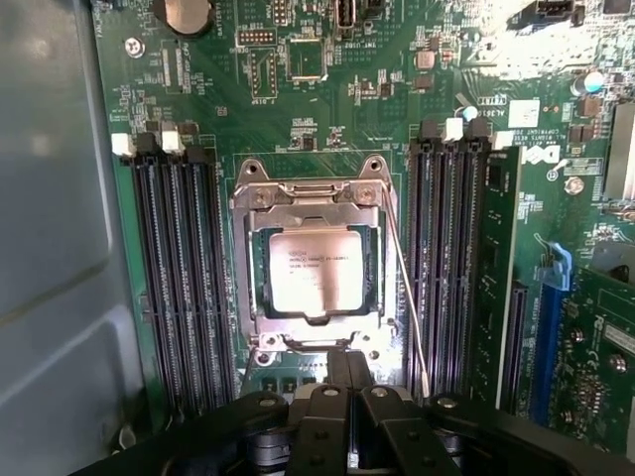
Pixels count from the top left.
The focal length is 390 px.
Give the depth of the point at (542, 174) relative to the camera. Roughly is fine.

18 centimeters

Estimate the distance between the camera and the point at (224, 310). Roughly is fine.

19 centimeters

In this image, is the point at (393, 450) over 10 centimeters away from the camera? True or false?

False

Tell me the distance from the viewpoint to the point at (544, 96). Roughly is fine.

17 centimeters

Tell me how far it is between the point at (224, 310) and the point at (542, 174). Roughly is fine.

17 centimeters

What's the distance from my viewpoint to the point at (278, 291)? Roughly is fine.

18 centimeters

